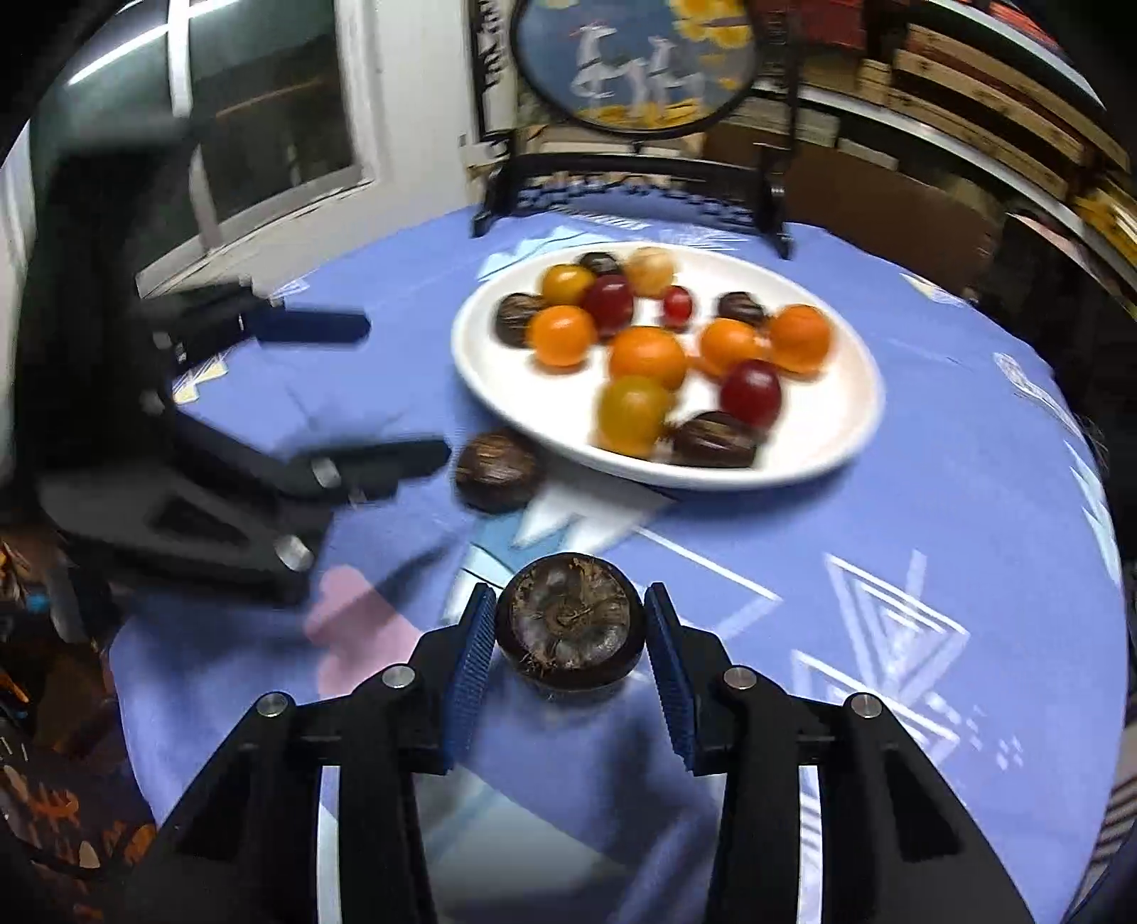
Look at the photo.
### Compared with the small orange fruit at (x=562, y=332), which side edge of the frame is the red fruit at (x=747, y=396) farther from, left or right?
Left.

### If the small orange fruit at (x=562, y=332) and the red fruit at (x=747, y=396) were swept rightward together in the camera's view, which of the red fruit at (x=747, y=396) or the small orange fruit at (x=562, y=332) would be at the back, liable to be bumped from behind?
The small orange fruit.

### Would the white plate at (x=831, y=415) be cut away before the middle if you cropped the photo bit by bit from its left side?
No.

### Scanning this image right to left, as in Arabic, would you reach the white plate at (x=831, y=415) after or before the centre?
Before.

